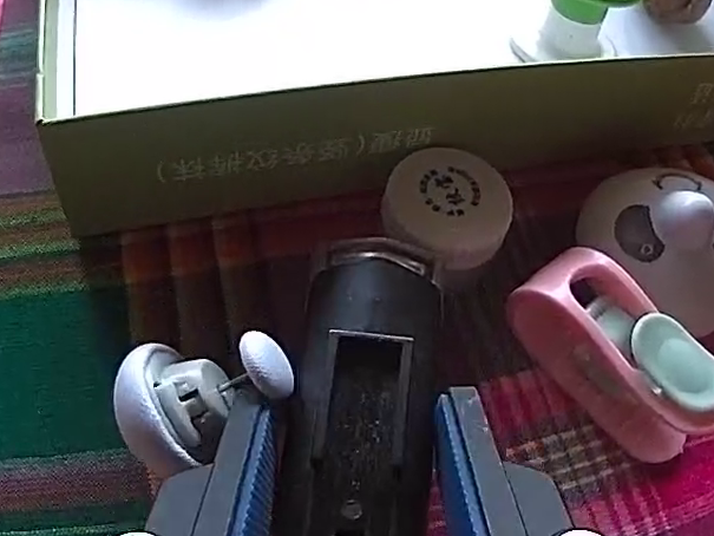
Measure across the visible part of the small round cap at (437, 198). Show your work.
Actual span ≈ 2.8 cm
Endpoints: (396, 164), (498, 250)
Span in pixels = sqrt((498 - 396)^2 + (250 - 164)^2) = 133 px
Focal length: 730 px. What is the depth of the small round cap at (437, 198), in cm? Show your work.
Distance = focal length * actual span / span in pixels = 730 * 2.8 / 133 = 15.4 cm
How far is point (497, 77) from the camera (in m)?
0.146
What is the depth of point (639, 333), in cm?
12.9
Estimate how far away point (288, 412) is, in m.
0.115
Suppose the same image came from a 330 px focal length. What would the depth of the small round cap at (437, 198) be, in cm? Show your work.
Distance = focal length * actual span / span in pixels = 330 * 2.8 / 133 = 6.9 cm
